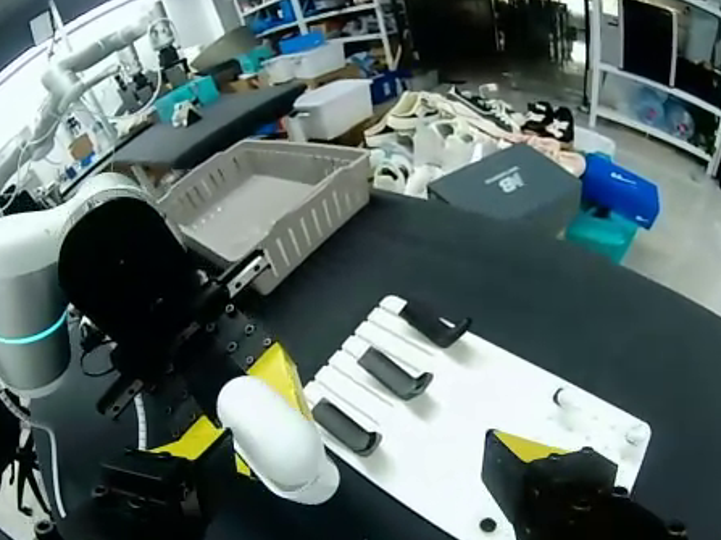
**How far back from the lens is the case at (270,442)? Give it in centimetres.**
The depth is 10.1 cm.

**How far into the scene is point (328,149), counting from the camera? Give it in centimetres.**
50.3 cm, roughly.

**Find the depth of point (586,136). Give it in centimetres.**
About 129.2 cm.

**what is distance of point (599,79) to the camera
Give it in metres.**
Roughly 1.949 m.

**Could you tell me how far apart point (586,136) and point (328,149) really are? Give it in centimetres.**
Around 146.1 cm, point to point.

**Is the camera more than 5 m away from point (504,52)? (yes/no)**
No

